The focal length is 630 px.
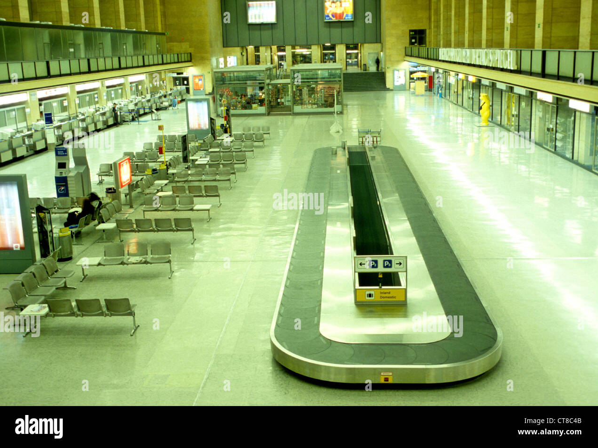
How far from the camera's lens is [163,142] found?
950 inches

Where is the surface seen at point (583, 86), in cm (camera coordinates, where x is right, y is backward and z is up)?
(711, -1575, 344)

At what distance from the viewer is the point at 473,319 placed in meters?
9.17

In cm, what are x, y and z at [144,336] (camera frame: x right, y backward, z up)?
(-236, -963, -173)

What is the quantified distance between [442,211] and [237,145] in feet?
39.4

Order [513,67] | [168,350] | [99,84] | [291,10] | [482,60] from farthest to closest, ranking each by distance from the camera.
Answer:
[291,10] > [99,84] > [482,60] > [513,67] > [168,350]

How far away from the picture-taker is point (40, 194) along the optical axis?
19.4 metres

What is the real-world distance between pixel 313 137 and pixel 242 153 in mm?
7437

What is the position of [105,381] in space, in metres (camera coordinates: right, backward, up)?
(-2.55, -8.27, -2.07)

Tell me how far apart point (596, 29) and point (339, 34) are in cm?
4496

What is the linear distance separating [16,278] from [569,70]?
48.1 ft

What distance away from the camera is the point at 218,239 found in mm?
14451

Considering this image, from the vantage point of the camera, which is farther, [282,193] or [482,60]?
[482,60]

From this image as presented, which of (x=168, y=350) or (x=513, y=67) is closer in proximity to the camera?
(x=168, y=350)

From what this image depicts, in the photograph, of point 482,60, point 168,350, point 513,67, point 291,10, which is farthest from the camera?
point 291,10

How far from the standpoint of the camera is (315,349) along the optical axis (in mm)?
8492

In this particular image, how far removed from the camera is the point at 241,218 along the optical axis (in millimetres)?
16108

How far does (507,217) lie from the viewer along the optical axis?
1519cm

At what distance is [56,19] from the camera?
38.3 m

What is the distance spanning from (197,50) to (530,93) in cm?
3979

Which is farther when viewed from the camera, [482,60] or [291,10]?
[291,10]
